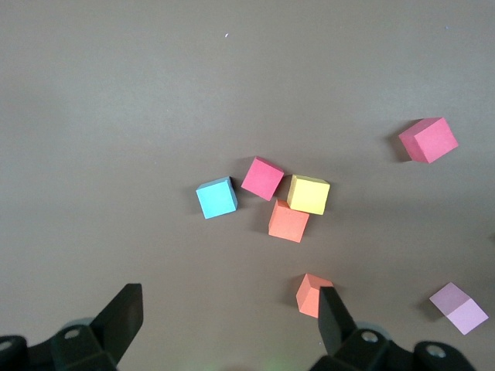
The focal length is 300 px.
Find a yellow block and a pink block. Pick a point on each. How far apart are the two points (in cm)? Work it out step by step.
Yellow block: at (308, 192), depth ≈ 55.6 cm
Pink block: at (428, 139), depth ≈ 53.2 cm
Gap across the image ≈ 23.3 cm
Depth gap = 55.6 − 53.2 = 2.4 cm
Total distance = √(gap across the image² + depth gap²) = √(23.3² + 2.4²) = 23.4 cm
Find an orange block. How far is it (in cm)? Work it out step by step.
Location: (308, 293)
Opposite edges: (303, 313), (320, 277)
Size in pixels = √((320 − 303)² + (313 − 277)²) = 40 px
True size ≈ 8.2 cm
Depth = focal length × true size / size in pixels = 300 × 8.2 / 40 = 61.5 cm
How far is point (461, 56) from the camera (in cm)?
55.8
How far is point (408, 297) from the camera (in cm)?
65.7
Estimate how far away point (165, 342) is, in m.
0.69
